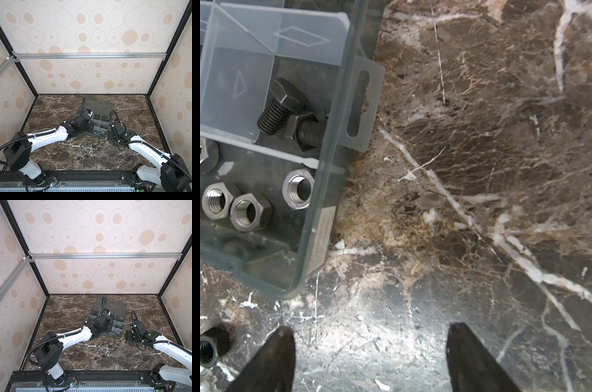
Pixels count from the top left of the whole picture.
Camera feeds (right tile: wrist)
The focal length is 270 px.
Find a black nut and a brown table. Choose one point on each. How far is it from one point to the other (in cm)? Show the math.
Black nut: at (211, 347), depth ≈ 19.7 cm
Brown table: at (570, 156), depth ≈ 15.1 cm
Offset in the image plane ≈ 26.2 cm
Depth offset = 19.7 − 15.1 = 4.6 cm
Total distance = √(offset in the image plane² + depth offset²) = √(26.2² + 4.6²) = 26.6 cm
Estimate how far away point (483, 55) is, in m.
0.164
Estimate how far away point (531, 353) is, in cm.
15.2
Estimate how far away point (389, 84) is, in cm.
17.7
